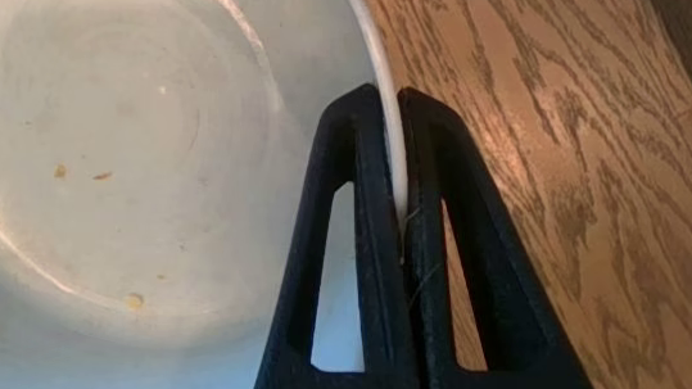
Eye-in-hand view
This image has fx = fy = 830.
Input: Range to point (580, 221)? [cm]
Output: 64.2cm.
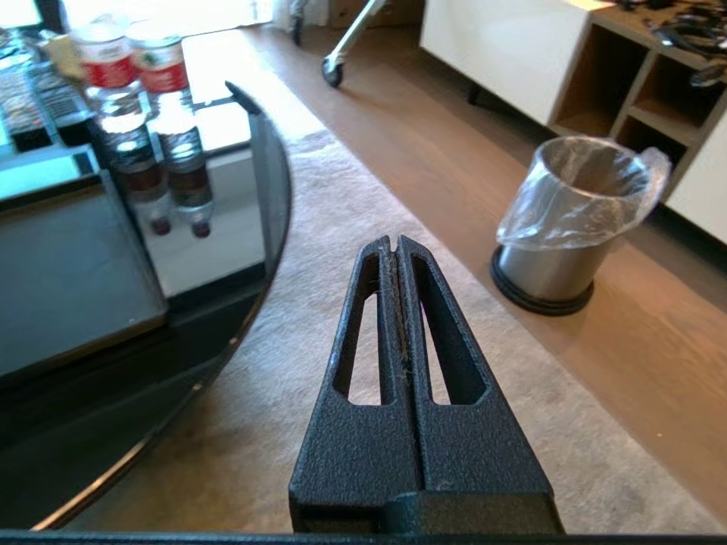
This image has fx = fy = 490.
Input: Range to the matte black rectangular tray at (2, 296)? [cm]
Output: 45.1cm.
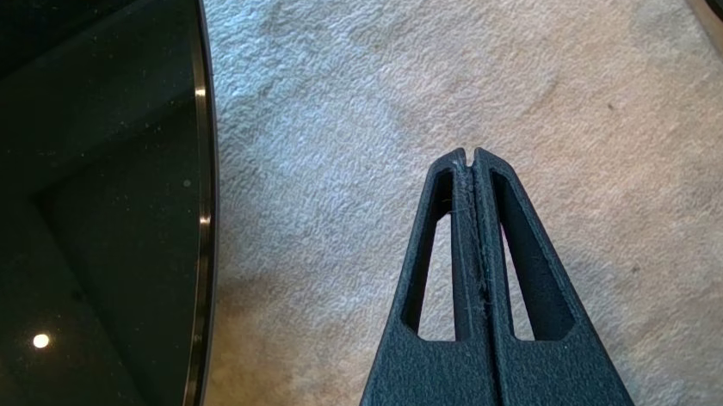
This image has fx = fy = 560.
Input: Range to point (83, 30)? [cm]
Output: 22.3cm.
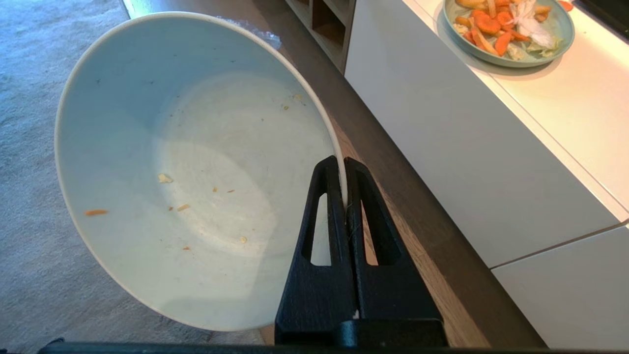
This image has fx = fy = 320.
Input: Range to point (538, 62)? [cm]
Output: 45.1cm.
